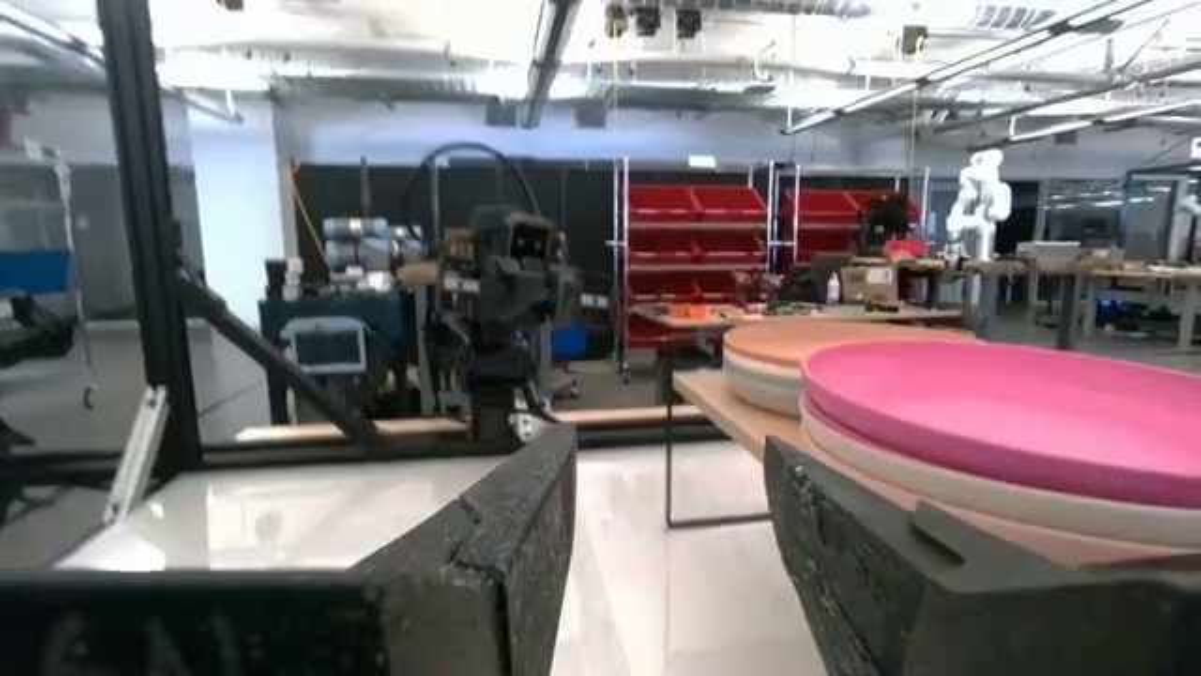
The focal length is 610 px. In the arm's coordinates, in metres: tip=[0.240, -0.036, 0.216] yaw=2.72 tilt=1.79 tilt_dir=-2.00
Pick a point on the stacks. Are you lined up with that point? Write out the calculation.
Stacks: at (1016, 423)
Going straight down, the gripper lands: below the image
Gap right in the image ≈ 0.202 m
Gap up in the image ≈ 0.195 m
Image right, in the arm's axes = (cos(yaw), sin(yaw)) = (cos(2.72), sin(2.72)) = (-0.912, 0.409)
Image up, in the arm's axes = (-sin(yaw), cos(yaw)) = (-0.409, -0.912)
Move = gap right · image right + gap up · image up = 0.202 · (-0.912, 0.409) + 0.195 · (-0.409, -0.912) = (-0.264, -0.095) m
Goal = tip + move = (0.240, -0.036) + (-0.264, -0.095) = (-0.024, -0.131) m
Distance to move = √((-0.264)² + (-0.095)²) = 0.281 m
Lined up (within 0.02 m)? 0.281 ≥ 0.02, so no
